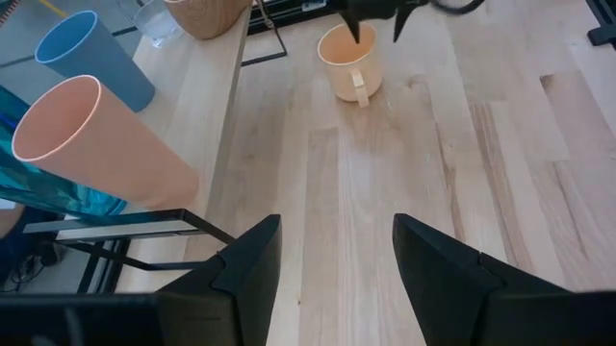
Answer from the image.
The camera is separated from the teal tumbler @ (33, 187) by 27.8 centimetres.
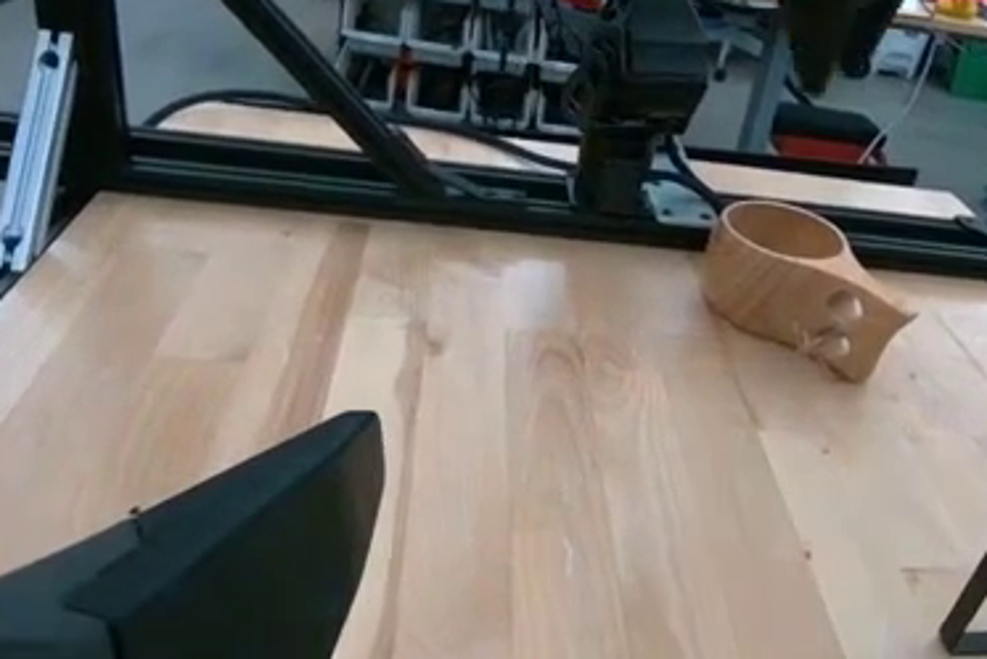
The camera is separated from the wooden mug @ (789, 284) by 53.8 centimetres.
